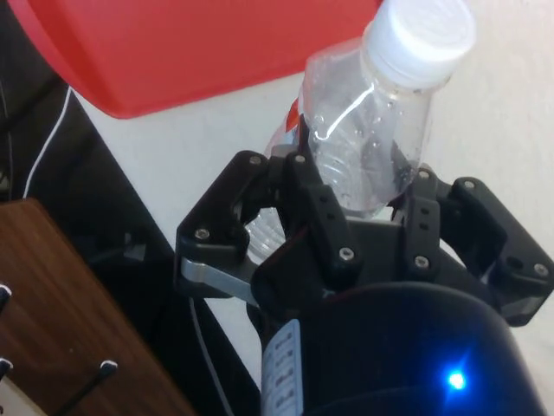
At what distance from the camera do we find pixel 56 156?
5.456 ft

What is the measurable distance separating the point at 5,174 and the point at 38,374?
841mm

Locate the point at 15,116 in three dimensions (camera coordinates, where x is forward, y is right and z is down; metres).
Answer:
(1.578, -0.783, -0.301)

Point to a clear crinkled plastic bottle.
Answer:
(376,130)

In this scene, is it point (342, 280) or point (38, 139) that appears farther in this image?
point (38, 139)

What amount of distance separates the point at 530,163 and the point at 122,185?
1.369 metres

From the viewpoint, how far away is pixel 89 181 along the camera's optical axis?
67.81 inches

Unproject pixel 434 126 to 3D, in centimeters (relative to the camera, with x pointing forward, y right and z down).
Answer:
(59.6, 17.5, -10.3)

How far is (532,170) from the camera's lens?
61.4cm

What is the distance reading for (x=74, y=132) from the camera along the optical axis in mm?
1602

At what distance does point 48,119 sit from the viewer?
1563 millimetres

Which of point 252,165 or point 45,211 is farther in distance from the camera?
point 45,211

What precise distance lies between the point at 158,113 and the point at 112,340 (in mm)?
557

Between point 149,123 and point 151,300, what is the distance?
1.270 meters

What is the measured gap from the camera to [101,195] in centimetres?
175.9

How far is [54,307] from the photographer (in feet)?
3.255

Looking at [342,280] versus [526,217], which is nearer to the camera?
[342,280]

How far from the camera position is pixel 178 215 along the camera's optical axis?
2.438ft
